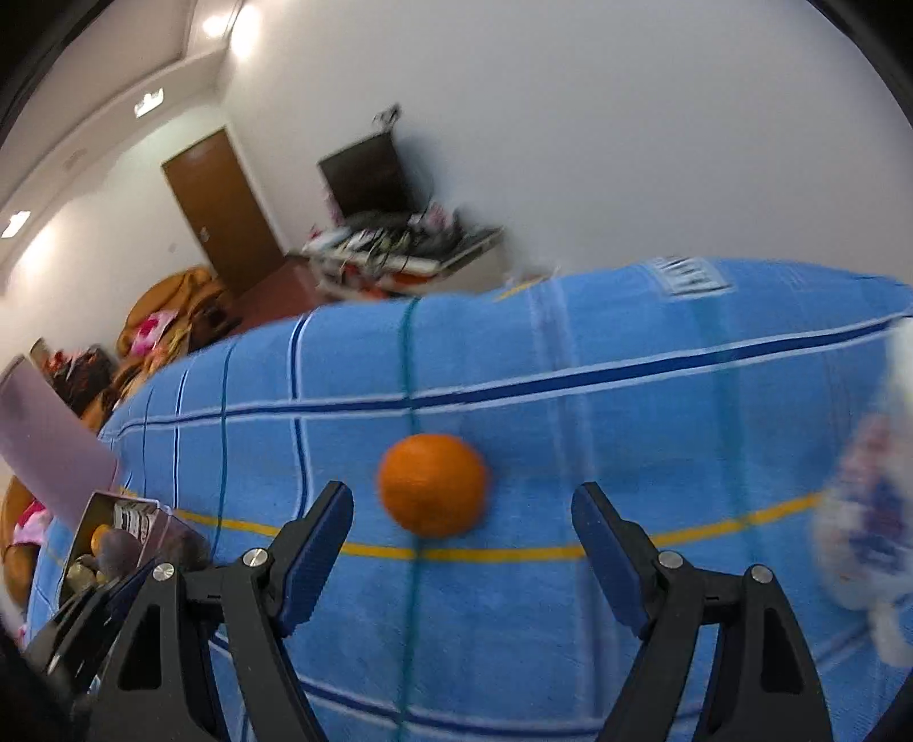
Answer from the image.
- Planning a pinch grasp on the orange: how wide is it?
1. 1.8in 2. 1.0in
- 1.
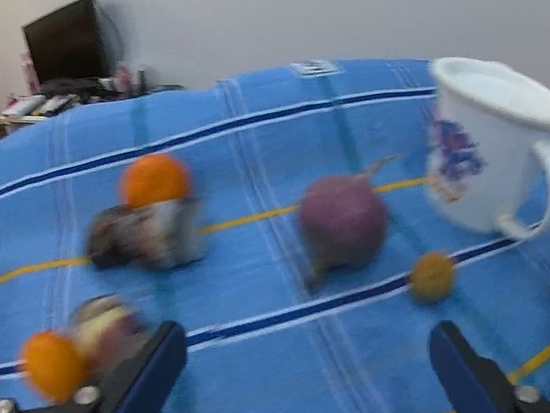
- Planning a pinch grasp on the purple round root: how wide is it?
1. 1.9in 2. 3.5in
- 1.
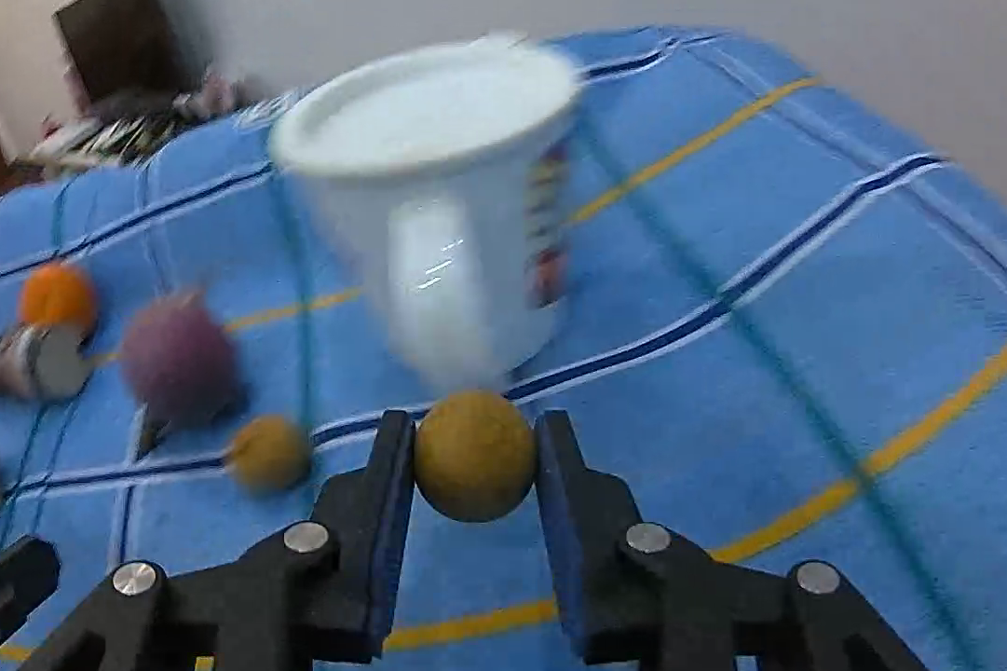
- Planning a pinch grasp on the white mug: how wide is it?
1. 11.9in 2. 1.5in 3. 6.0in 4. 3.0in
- 4.
